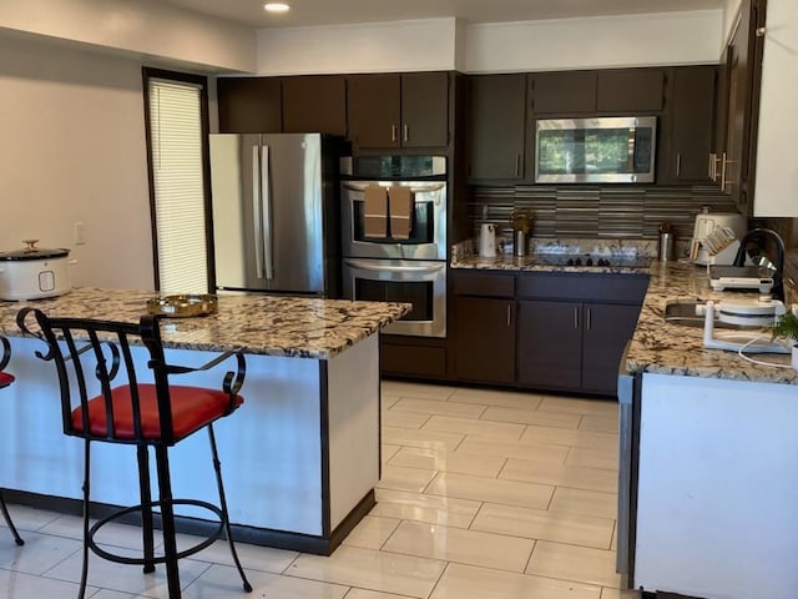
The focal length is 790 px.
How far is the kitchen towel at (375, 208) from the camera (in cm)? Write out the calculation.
Endpoints: (375, 184), (375, 238)
Real size ≈ 35.4 cm
Size in pixels = 238 - 184 = 54 px
Depth = focal length * real size / size in pixels = 790 * 35.4 / 54 = 517.9 cm
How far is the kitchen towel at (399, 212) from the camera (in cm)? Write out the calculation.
Endpoints: (400, 185), (400, 240)
Real size ≈ 35.1 cm
Size in pixels = 240 - 185 = 55 px
Depth = focal length * real size / size in pixels = 790 * 35.1 / 55 = 504.2 cm
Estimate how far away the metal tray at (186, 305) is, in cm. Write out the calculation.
Endpoints: (146, 306), (217, 305)
Real size ≈ 28.5 cm
Size in pixels = sqrt((217 - 146)^2 + (306 - 305)^2) = 71 px
Depth = focal length * real size / size in pixels = 790 * 28.5 / 71 = 317.1 cm
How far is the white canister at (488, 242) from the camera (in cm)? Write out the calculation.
Endpoints: (487, 223), (487, 258)
Real size ≈ 24.2 cm
Size in pixels = 258 - 223 = 35 px
Depth = focal length * real size / size in pixels = 790 * 24.2 / 35 = 546.2 cm
